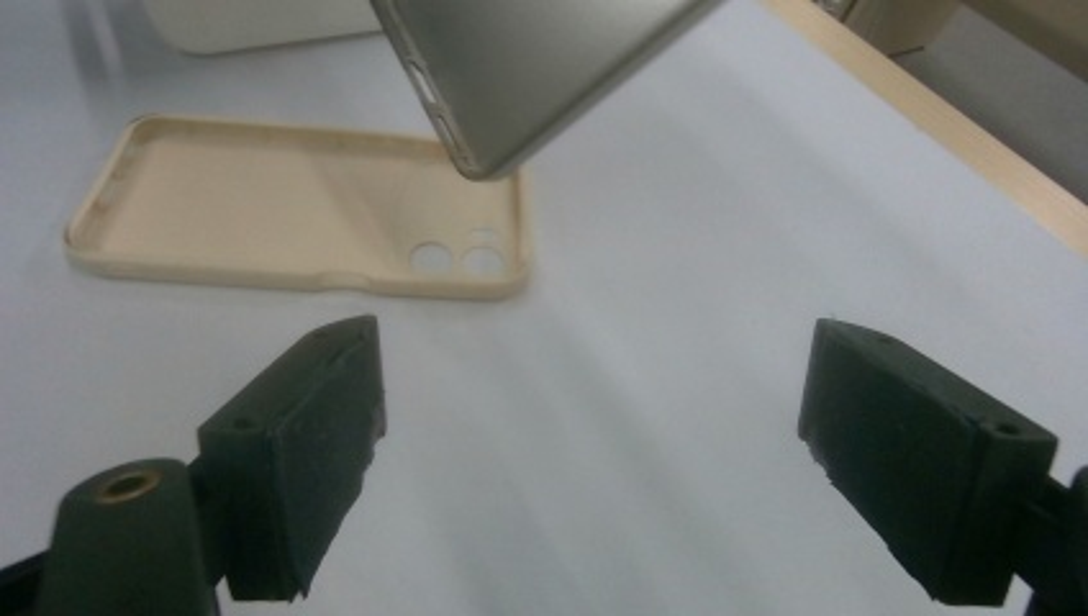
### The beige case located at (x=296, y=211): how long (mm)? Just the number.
165

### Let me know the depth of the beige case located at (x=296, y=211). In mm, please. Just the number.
224

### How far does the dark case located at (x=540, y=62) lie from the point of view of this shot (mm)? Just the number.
147

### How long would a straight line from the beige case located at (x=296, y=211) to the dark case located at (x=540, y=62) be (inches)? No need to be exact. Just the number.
5

